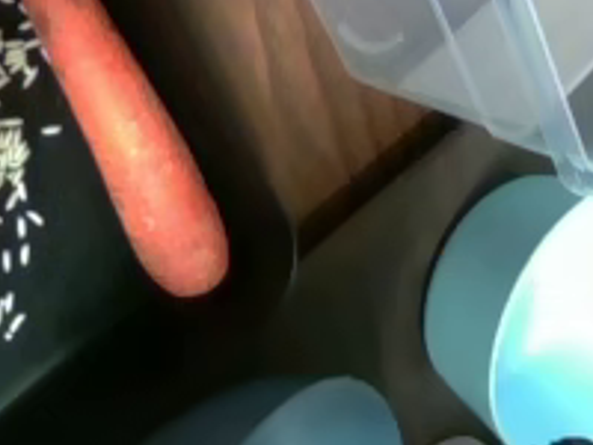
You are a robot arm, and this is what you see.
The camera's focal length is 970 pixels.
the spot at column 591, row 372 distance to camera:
46.1 cm.
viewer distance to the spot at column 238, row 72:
32.7 cm.
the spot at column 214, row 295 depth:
32.0 cm.
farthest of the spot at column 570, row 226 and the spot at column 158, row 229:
The spot at column 570, row 226.
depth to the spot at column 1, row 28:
26.1 cm.
